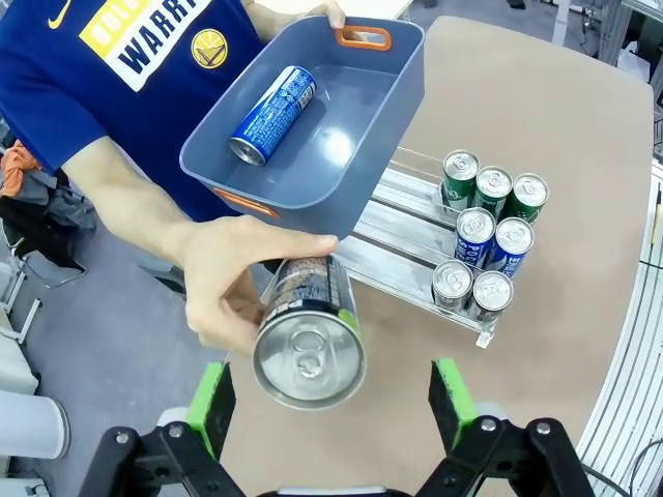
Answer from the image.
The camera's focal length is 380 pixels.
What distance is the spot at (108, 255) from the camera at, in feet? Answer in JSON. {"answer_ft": 6.5}
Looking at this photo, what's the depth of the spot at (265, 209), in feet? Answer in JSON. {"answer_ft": 1.2}
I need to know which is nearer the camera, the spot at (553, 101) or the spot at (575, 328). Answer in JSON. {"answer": "spot at (575, 328)"}
